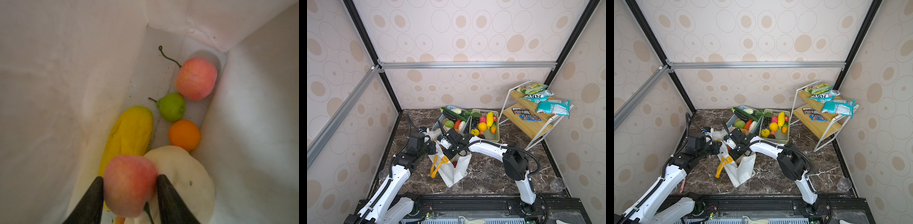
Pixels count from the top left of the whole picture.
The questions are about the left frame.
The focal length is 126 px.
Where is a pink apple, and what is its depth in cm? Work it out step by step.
Pixel: (129, 191)
Edge pixels: (103, 185), (155, 187)
Apparent size = √((155 − 103)² + (187 − 185)²) = 52 px
True size ≈ 3.4 cm
Distance from the camera = focal length × true size ÷ apparent size = 126 × 3.4 ÷ 52 = 8.2 cm
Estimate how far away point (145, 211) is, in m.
0.083
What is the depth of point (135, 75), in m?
0.177
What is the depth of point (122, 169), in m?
0.083
